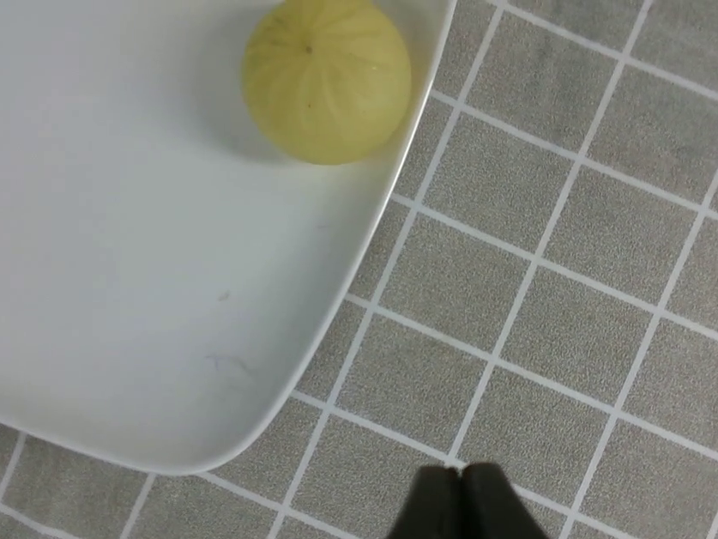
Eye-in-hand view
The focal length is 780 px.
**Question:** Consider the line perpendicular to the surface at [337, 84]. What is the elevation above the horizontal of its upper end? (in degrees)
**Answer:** 76

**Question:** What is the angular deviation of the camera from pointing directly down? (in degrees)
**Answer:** 8

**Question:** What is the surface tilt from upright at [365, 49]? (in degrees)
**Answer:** 66

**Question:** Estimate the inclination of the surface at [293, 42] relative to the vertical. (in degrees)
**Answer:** 74

